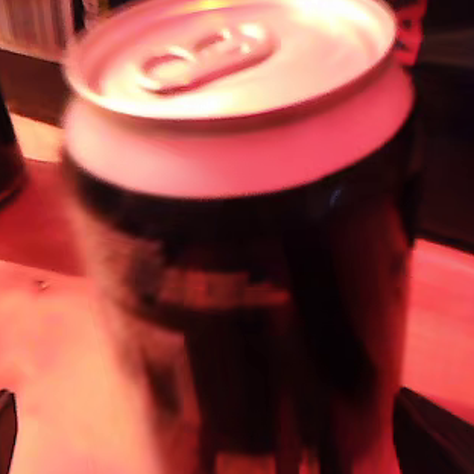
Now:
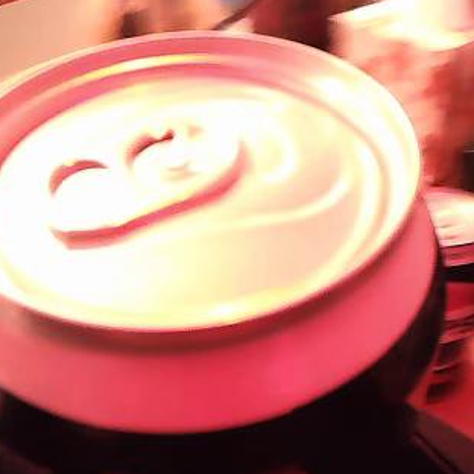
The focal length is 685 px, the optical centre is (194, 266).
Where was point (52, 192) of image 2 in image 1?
moved
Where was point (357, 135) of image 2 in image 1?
moved
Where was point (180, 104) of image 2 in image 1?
moved
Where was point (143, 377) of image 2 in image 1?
moved
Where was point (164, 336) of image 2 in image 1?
moved
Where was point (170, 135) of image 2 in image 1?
moved
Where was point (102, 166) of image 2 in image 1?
moved
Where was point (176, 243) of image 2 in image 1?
moved
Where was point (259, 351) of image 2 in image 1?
moved
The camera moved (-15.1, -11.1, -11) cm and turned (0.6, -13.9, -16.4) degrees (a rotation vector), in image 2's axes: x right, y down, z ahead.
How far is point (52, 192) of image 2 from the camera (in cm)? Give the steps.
In image 1: it moved, so can't triangulate
Estimated depth: about 8.4 cm
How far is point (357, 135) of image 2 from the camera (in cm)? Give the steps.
In image 1: it moved, so can't triangulate
Estimated depth: about 8.8 cm
